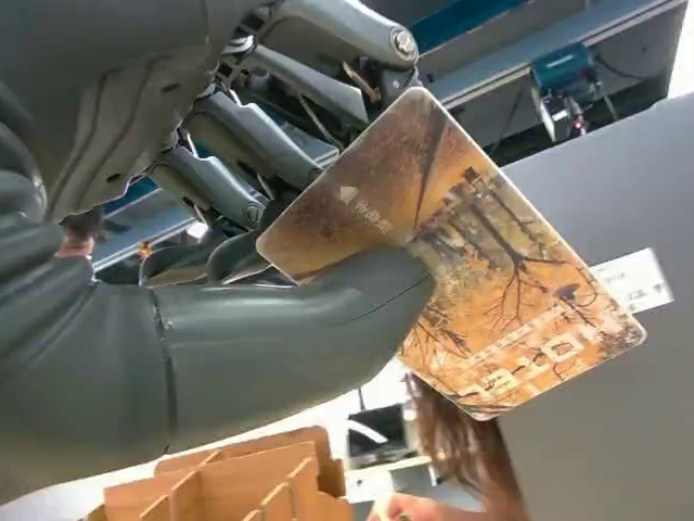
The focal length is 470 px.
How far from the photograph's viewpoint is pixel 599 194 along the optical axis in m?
0.24

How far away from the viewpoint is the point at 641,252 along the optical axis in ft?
0.75

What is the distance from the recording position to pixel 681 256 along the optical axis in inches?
8.58

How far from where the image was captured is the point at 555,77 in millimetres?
1877

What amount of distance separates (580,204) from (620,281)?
0.05m

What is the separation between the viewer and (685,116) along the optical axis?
22.5 centimetres

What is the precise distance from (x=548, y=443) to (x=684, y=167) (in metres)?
0.16

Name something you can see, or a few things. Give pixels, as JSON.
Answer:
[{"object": "card", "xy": [459, 266]}]

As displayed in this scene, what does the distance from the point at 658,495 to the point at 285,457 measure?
0.22m

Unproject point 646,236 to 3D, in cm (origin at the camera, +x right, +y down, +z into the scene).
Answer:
(15.6, -1.3, 22.7)

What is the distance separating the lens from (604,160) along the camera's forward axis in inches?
9.58

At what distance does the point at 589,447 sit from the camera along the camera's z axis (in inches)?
8.96

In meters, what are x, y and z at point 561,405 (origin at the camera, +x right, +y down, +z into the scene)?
(0.115, 0.078, 0.238)

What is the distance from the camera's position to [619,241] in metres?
0.23

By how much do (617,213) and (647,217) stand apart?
1.5cm
